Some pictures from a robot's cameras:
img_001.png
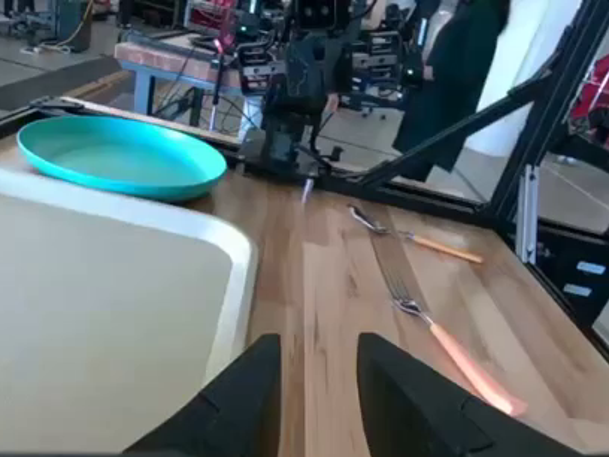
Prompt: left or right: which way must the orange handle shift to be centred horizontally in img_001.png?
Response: Left

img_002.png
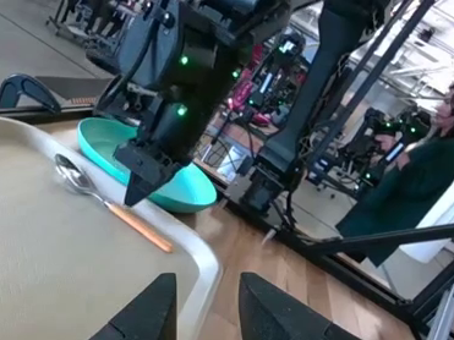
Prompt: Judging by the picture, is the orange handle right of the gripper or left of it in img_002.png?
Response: Left

